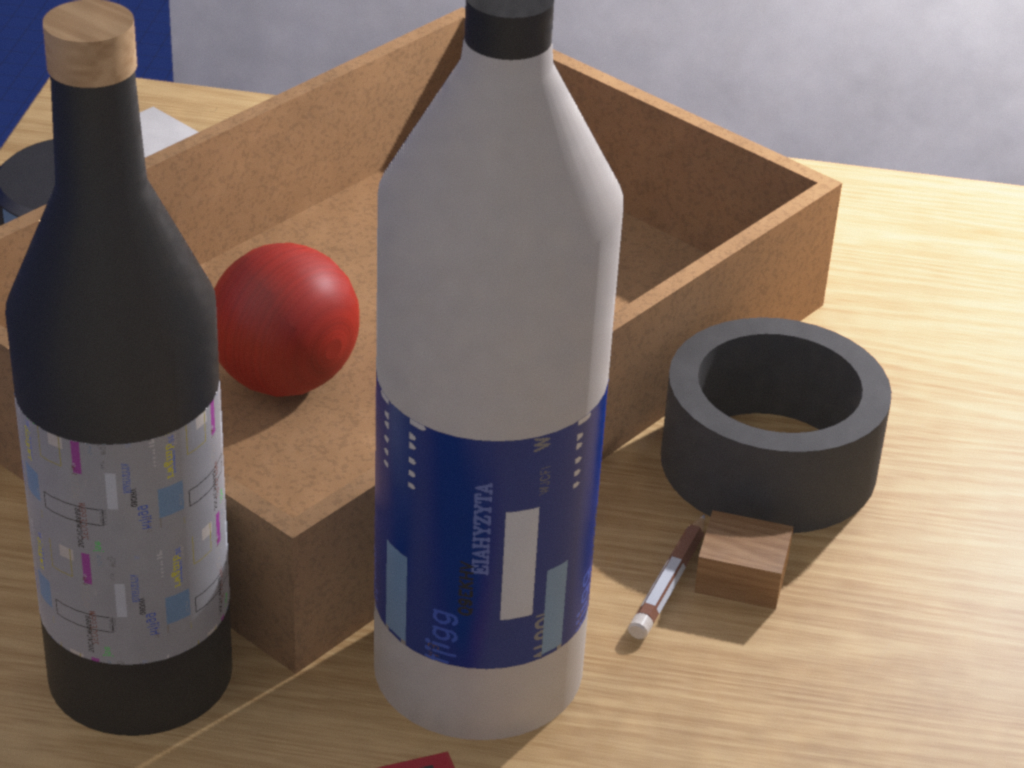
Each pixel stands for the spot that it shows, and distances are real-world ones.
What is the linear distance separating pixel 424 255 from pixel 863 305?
17.57 inches

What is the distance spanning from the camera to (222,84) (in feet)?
5.28

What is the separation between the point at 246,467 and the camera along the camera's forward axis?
3.352 feet

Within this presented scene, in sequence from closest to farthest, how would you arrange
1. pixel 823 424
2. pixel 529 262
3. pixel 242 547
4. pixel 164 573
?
pixel 529 262, pixel 164 573, pixel 242 547, pixel 823 424

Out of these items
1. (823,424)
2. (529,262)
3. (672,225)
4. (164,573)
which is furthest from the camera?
(672,225)

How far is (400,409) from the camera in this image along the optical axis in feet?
2.67

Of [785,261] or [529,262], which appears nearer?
[529,262]

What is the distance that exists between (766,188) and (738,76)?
16.59 inches

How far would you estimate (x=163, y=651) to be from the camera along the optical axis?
864mm

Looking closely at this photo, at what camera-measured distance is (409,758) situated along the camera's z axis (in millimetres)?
885

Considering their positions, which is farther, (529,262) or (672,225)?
(672,225)

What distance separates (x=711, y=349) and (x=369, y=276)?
20.8cm

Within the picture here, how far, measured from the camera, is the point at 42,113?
127.4 centimetres

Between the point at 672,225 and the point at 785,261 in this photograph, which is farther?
the point at 672,225

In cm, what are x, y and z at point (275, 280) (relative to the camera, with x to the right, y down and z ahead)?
(-10.9, -4.8, 102.1)

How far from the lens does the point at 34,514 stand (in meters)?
0.84

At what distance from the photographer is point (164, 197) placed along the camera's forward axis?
3.638 feet

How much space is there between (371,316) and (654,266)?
0.16 m

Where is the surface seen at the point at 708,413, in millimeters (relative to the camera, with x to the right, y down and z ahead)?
(89, 13, 996)

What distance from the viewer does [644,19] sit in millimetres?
1523

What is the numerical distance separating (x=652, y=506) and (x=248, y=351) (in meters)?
0.20

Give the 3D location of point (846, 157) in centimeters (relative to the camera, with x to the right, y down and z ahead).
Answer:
(23.7, -16.0, 156.1)

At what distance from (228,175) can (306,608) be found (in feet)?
1.03
